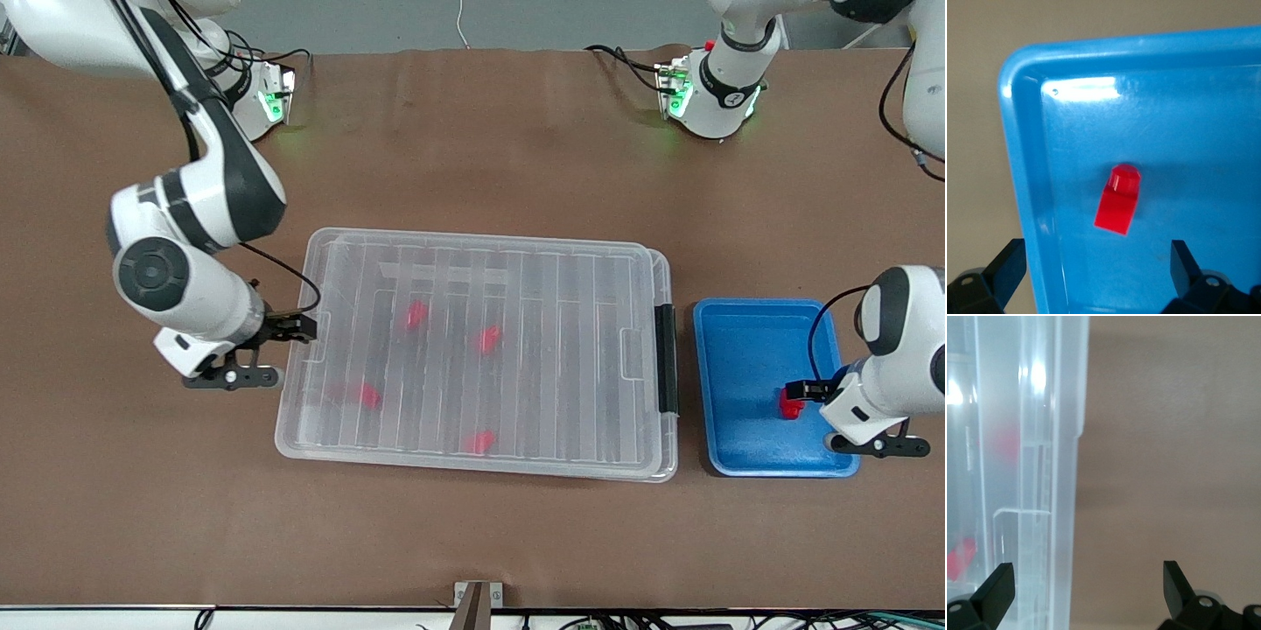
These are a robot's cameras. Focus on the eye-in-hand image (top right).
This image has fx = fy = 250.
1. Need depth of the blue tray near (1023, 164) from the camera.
22.6 centimetres.
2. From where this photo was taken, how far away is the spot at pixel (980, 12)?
22.5 centimetres.
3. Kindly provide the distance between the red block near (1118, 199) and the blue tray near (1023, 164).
8.9 centimetres.
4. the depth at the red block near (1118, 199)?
21.3 centimetres.
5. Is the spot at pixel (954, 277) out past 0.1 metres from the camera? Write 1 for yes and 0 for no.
1
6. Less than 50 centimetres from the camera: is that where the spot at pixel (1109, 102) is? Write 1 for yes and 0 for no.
1
